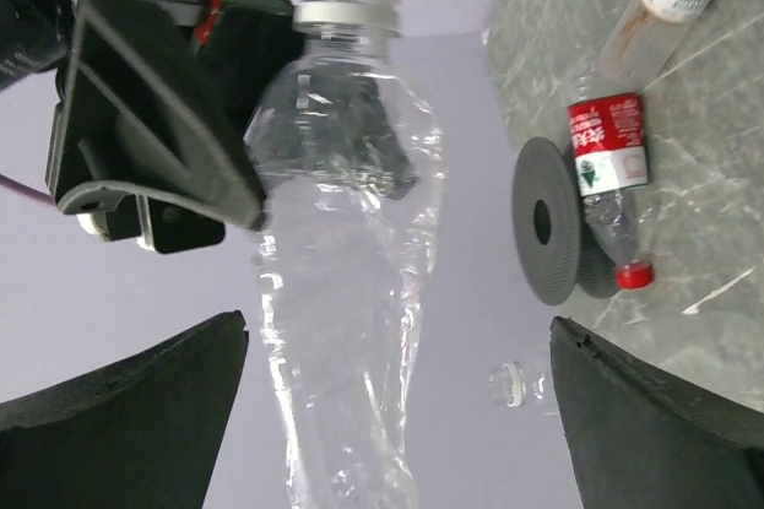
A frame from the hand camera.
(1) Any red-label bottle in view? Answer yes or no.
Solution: Yes
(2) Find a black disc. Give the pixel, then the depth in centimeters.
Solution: (543, 221), 65 centimetres
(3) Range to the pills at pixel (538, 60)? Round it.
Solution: Not in view
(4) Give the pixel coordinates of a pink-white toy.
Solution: Pink-white toy not visible
